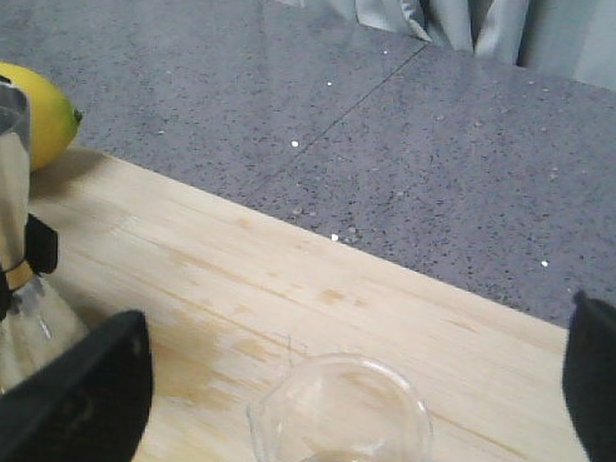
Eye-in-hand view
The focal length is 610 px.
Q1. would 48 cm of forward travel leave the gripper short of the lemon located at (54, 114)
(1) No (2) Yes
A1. (1)

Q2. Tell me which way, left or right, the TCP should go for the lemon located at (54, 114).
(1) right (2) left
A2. (2)

